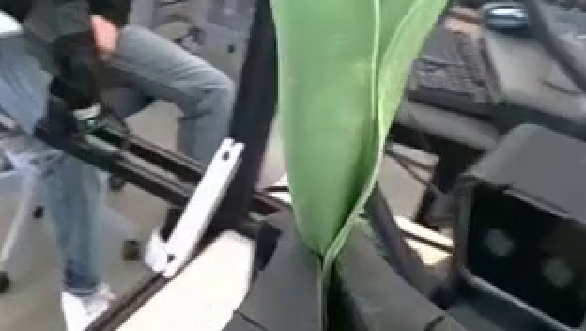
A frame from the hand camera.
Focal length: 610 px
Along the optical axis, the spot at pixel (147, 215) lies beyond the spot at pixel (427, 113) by 105 cm.
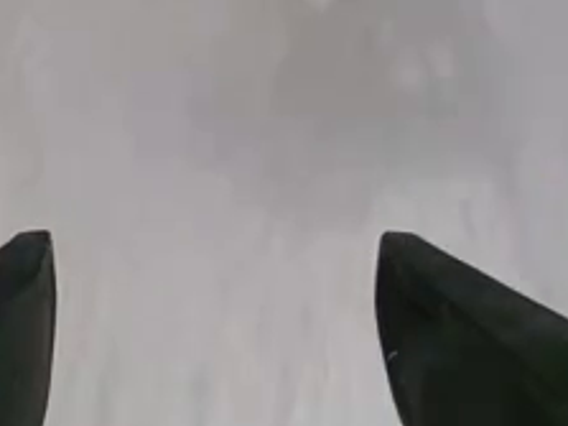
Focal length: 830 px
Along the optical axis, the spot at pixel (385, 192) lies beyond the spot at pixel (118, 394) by 5 cm.
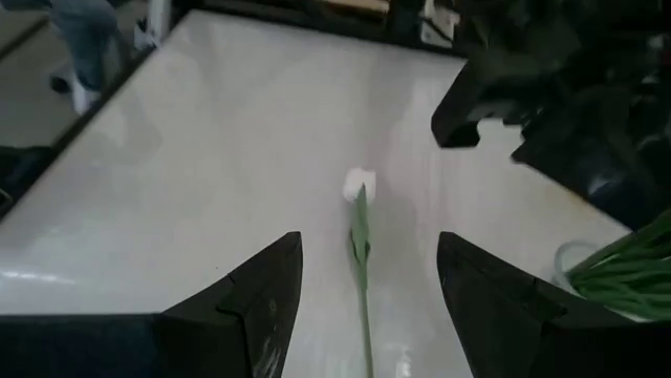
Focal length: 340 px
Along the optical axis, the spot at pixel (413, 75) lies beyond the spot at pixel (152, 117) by 8 cm.
